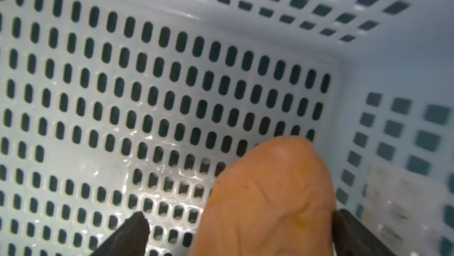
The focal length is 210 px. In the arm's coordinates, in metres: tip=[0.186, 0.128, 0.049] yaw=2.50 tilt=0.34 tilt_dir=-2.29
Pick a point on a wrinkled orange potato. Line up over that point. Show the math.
Wrinkled orange potato: pixel (266, 222)
Where the gripper would land: (236, 228)
Gap right in the picture ≈ 0.012 m
Gap up in the picture ≈ 0.009 m
Picture right, in the arm's axes = (cos(yaw), sin(yaw)) = (cos(2.50), sin(2.50)) = (-0.801, 0.598)
Picture up, in the arm's axes = (-sin(yaw), cos(yaw)) = (-0.598, -0.801)
Move = gap right × picture right + gap up × picture up = 0.012 × (-0.801, 0.598) + 0.009 × (-0.598, -0.801) = (-0.015, 0.000) m
Goal = tip + move = (0.186, 0.128) + (-0.015, 0.000) = (0.171, 0.128) m
Length of the move = √((-0.015)² + 0.000²) = 0.015 m
Lined up before the move (within 0.02 m)? 0.015 < 0.02, so yes
